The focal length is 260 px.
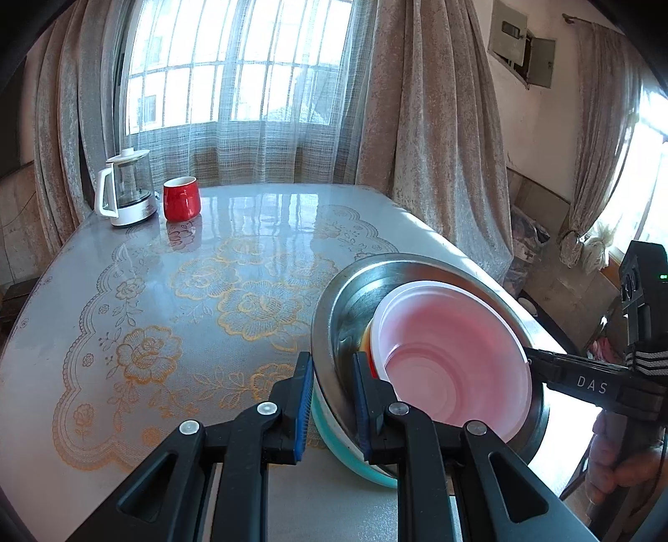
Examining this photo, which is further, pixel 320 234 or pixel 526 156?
pixel 526 156

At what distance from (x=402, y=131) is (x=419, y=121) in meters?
0.097

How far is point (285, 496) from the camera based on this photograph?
158 mm

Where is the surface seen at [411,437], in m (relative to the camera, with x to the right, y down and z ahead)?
(0.023, 0.042, 0.063)

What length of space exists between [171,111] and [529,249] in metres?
2.466

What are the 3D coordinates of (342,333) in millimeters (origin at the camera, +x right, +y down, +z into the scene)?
(6, 24, 145)

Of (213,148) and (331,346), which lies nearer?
(331,346)

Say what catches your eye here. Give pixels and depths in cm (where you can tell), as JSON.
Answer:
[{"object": "table", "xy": [251, 234], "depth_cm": 48.0}, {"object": "pink-and-white plastic bowl", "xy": [451, 342], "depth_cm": 17.7}, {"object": "red mug", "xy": [180, 198], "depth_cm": 44.8}, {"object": "glass kettle", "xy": [127, 188]}, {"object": "teal dish", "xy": [347, 455]}, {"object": "steel bowl", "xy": [347, 317], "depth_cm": 15.4}]

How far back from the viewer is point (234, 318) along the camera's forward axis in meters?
0.306

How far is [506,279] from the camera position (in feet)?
5.726

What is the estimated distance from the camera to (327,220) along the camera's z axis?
1.892 feet

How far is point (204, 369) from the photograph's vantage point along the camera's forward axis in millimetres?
241

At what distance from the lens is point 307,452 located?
0.194 m

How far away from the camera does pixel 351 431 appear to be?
0.095 m

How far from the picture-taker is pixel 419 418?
71 mm

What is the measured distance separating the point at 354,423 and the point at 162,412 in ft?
0.682

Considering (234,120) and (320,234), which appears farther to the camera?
(234,120)

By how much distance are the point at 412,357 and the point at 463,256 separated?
0.478 metres
